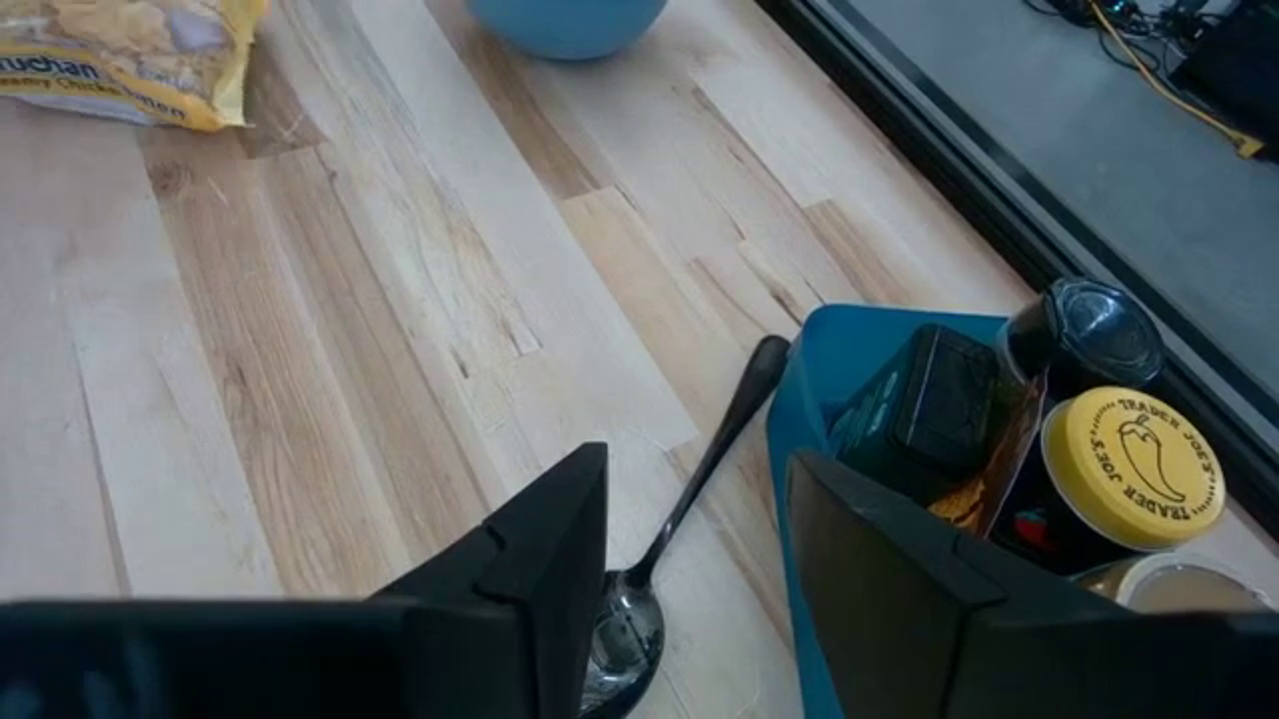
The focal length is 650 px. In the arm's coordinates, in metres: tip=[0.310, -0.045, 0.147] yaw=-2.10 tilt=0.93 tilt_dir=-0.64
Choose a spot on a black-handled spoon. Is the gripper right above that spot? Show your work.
Black-handled spoon: at (688, 498)
Spot straight below the gripper: (610, 627)
Error right in the picture ≈ 0.033 m
Error up in the picture ≈ 0.056 m
Picture right, in the arm's axes = (cos(yaw), sin(yaw)) = (cos(-2.10), sin(-2.10)) = (-0.505, -0.863)
Picture up, in the arm's axes = (-sin(yaw), cos(yaw)) = (0.863, -0.505)
Move = error right * picture right + error up * picture up = 0.033 * (-0.505, -0.863) + 0.056 * (0.863, -0.505) = (0.032, -0.057) m
New position = tip + move = (0.310, -0.045) + (0.032, -0.057) = (0.342, -0.102) m
Distance to move = sqrt(0.032^2 + (-0.057)^2) = 0.065 m
Lined up (within 0.02 m)? 0.065 >= 0.02, so no
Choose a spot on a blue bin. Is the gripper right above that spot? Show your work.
Blue bin: at (796, 410)
Spot straight below the gripper: (610, 627)
Error right in the picture ≈ 0.067 m
Error up in the picture ≈ 0.076 m
Picture right, in the arm's axes = (cos(yaw), sin(yaw)) = (cos(-2.10), sin(-2.10)) = (-0.505, -0.863)
Picture up, in the arm's axes = (-sin(yaw), cos(yaw)) = (0.863, -0.505)
Move = error right * picture right + error up * picture up = 0.067 * (-0.505, -0.863) + 0.076 * (0.863, -0.505) = (0.032, -0.096) m
New position = tip + move = (0.310, -0.045) + (0.032, -0.096) = (0.342, -0.141) m
Distance to move = sqrt(0.032^2 + (-0.096)^2) = 0.101 m
Lined up (within 0.02 m)? 0.101 >= 0.02, so no
